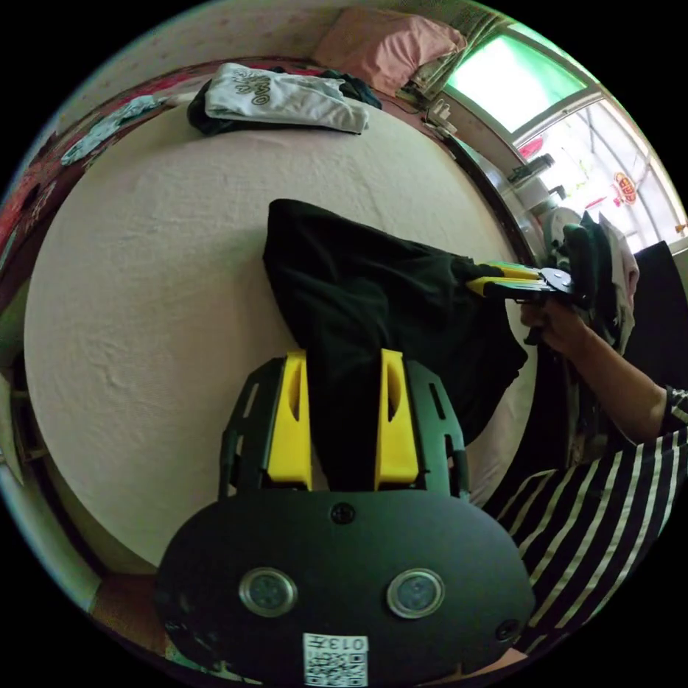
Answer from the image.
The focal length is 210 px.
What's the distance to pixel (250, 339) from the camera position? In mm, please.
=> Its depth is about 197 mm.
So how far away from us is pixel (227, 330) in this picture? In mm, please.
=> Close to 190 mm.
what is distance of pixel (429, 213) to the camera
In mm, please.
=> 366 mm, roughly.
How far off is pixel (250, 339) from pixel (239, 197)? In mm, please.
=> About 205 mm.
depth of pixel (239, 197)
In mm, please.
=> Its depth is about 221 mm.
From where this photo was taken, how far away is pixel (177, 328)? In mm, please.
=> The depth is 169 mm.
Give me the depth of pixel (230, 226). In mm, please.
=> It's roughly 210 mm from the lens.
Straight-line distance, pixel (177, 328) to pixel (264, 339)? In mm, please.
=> roughly 93 mm
